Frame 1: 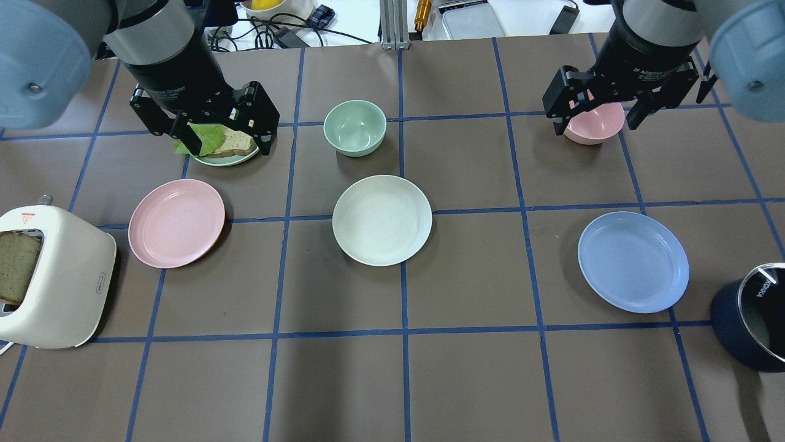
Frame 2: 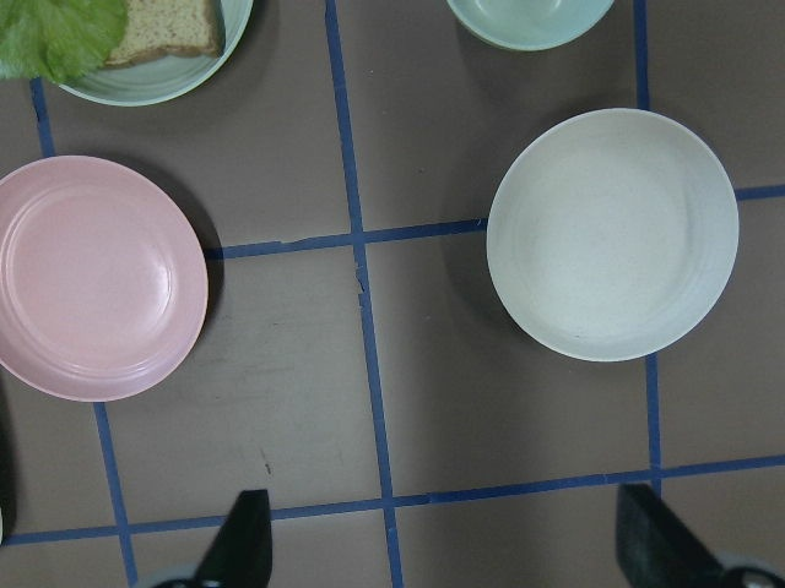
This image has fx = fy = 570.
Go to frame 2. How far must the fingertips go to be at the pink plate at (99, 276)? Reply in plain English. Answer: The separation between the fingertips and the pink plate at (99, 276) measures 416 mm.
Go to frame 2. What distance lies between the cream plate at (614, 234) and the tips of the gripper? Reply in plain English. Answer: The Euclidean distance from the gripper fingertips to the cream plate at (614, 234) is 372 mm.
